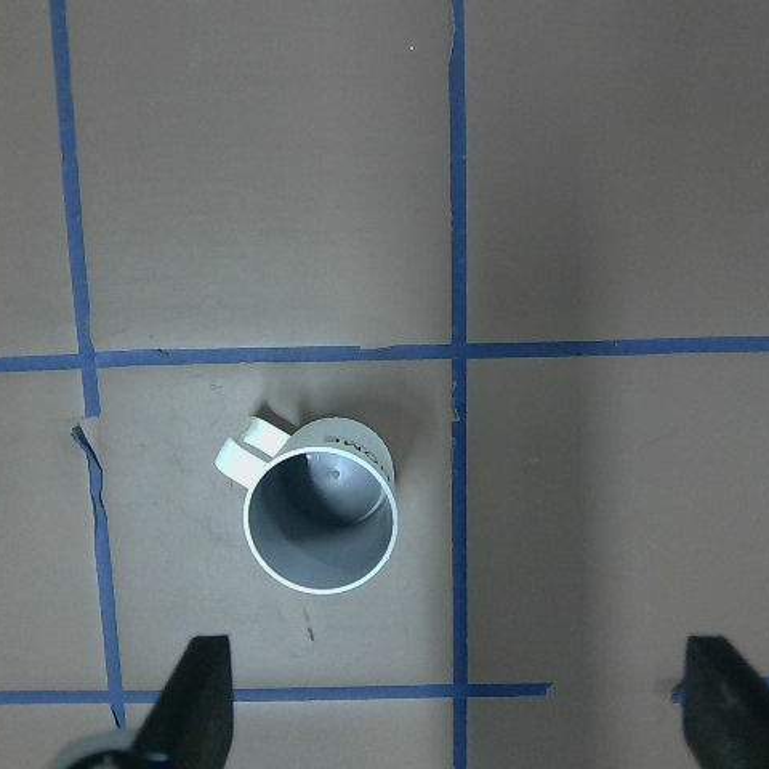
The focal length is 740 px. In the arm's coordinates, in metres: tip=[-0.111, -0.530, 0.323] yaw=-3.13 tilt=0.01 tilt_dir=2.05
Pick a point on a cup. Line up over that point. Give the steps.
Cup: pixel (321, 508)
Where the gripper would land: (415, 413)
Error right in the picture ≈ -0.064 m
Error up in the picture ≈ -0.063 m
Picture right, in the arm's axes = (cos(yaw), sin(yaw)) = (cos(-3.13), sin(-3.13)) = (-1.000, -0.012)
Picture up, in the arm's axes = (-sin(yaw), cos(yaw)) = (0.012, -1.000)
Move = error right · picture right + error up · picture up = -0.064 · (-1.000, -0.012) + (-0.063) · (0.012, -1.000) = (0.063, 0.064) m
Goal = tip + move = (-0.111, -0.530) + (0.063, 0.064) = (-0.048, -0.466) m
Distance to move = √(0.063² + 0.064²) = 0.090 m
Lined up already (within 0.02 m)? 0.090 ≥ 0.02, so no
